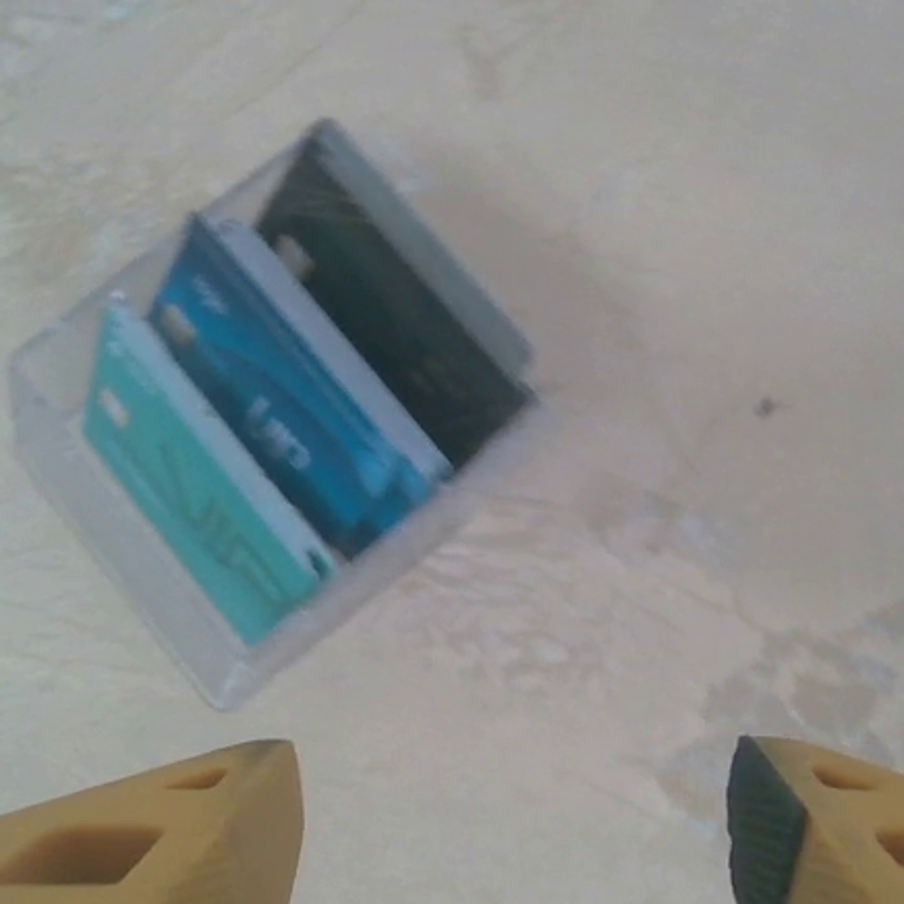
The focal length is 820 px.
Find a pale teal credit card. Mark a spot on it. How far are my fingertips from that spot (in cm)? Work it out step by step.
Where the fingertips would meet: pixel (519, 776), depth ≈ 9.4 cm
Pale teal credit card: pixel (249, 548), depth ≈ 21.3 cm
Forward = object depth - fingertip depth = 21.3 - 9.4 = 11.9 cm
Right of the fingertips ≈ -6.9 cm
Down from the fingertips ≈ -1.7 cm
Distance = sqrt(forward^2 + right^2 + down^2) = sqrt(11.9^2 + (-6.9)^2 + (-1.7)^2) = 13.9 cm
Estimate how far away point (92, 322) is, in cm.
25.2
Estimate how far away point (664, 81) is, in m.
0.33
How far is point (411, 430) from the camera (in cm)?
20.3
